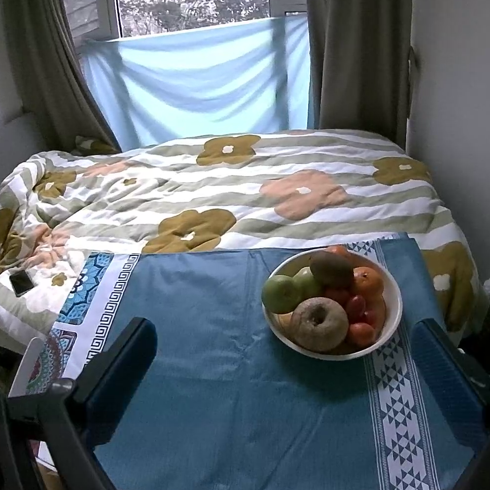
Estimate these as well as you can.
[request] Which has fewer pixel columns between it and the image's right edge: the dark phone or the kiwi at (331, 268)?
A: the dark phone
B: the kiwi
[reply] B
[request] Of two statements, 'the dark phone is left of the centre' and 'the dark phone is right of the centre', which is false, the second or the first?
A: the second
B: the first
[reply] A
